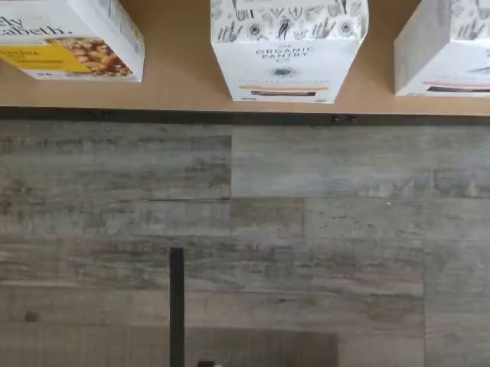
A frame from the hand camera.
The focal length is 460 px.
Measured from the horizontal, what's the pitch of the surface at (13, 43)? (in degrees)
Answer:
around 89 deg
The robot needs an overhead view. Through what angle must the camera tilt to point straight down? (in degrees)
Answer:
around 6 deg
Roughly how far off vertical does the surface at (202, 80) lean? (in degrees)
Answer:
around 90 deg
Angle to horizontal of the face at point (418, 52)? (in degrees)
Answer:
around 89 deg
